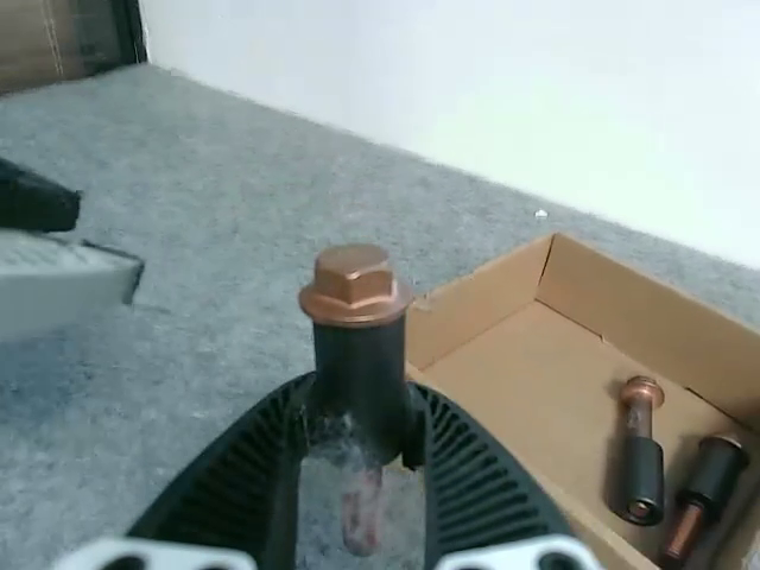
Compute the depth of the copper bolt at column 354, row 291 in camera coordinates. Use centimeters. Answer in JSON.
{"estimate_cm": 8.9}

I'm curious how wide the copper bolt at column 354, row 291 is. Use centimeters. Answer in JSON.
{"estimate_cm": 1.8}

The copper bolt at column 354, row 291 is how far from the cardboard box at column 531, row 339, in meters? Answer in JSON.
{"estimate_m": 0.242}

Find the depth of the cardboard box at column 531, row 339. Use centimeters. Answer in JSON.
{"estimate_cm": 31.3}

